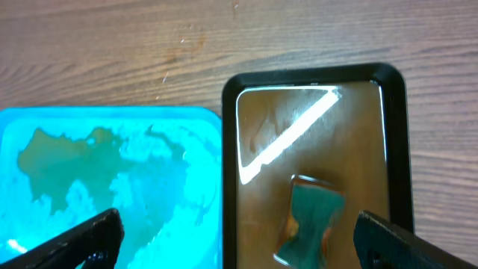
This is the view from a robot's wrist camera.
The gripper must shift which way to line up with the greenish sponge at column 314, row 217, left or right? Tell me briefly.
Right, I think.

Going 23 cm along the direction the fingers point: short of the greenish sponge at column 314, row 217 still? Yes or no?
No.

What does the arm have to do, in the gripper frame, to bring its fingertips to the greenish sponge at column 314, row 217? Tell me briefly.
It's 8.1 cm right, 11.5 cm down and 12.4 cm forward.

